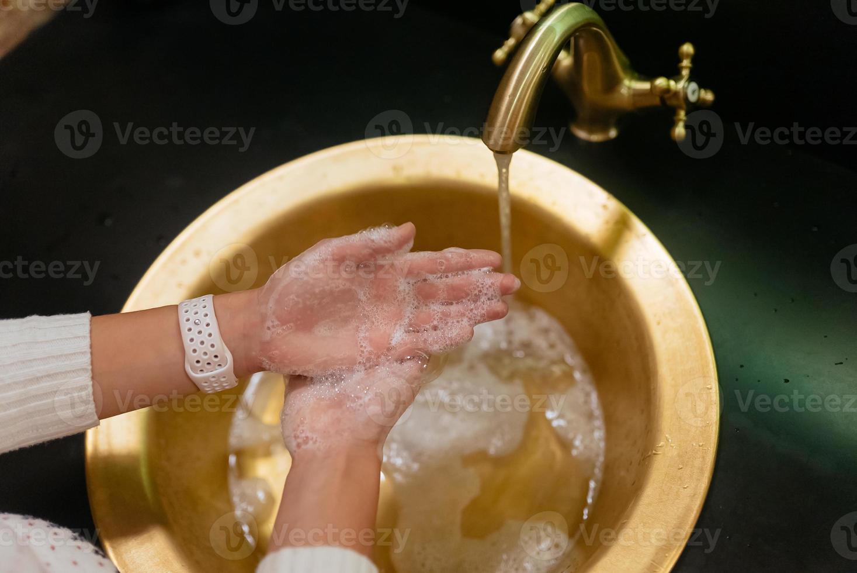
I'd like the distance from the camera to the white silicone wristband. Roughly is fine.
~21 inches

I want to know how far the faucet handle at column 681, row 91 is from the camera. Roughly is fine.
~20 inches

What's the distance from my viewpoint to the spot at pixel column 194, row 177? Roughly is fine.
~25 inches

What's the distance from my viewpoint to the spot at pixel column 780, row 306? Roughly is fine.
~21 inches

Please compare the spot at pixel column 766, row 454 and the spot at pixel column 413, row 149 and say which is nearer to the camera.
the spot at pixel column 766, row 454

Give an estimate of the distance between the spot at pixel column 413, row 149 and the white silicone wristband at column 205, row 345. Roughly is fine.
~8 inches

